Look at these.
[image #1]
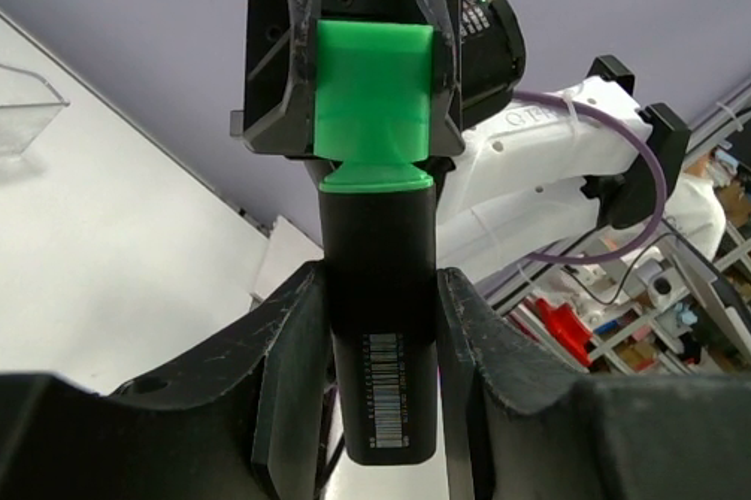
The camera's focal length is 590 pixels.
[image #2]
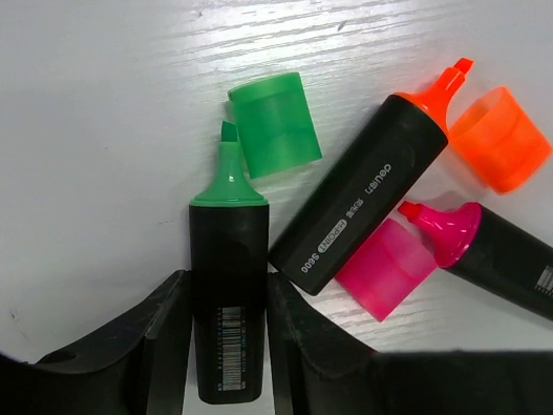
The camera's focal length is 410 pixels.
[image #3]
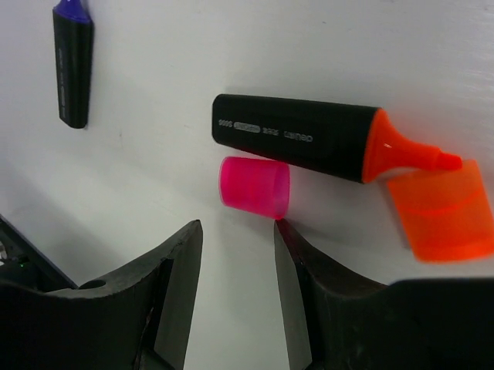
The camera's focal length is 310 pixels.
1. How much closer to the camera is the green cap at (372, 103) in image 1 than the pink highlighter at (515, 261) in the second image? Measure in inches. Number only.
0.9
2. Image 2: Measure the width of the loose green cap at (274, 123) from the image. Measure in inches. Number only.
1.0
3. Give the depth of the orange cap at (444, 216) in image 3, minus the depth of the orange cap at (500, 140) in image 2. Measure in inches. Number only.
-1.8
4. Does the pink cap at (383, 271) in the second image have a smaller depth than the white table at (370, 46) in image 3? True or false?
False
